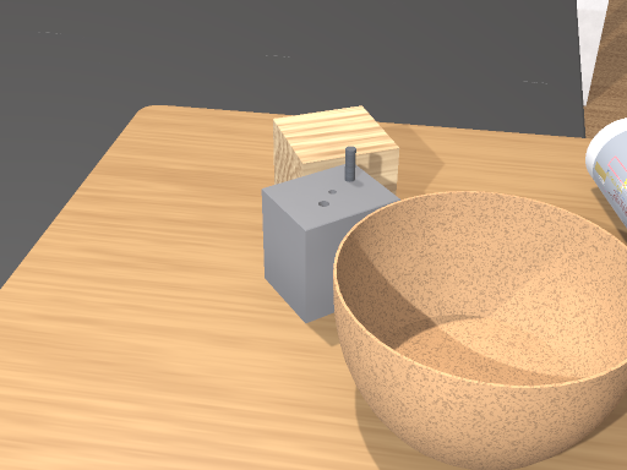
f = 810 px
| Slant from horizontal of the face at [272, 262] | 90 deg |
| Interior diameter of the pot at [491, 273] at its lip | 14.3 cm |
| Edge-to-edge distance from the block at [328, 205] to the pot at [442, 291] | 1.4 cm |
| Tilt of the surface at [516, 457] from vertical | 21 deg |
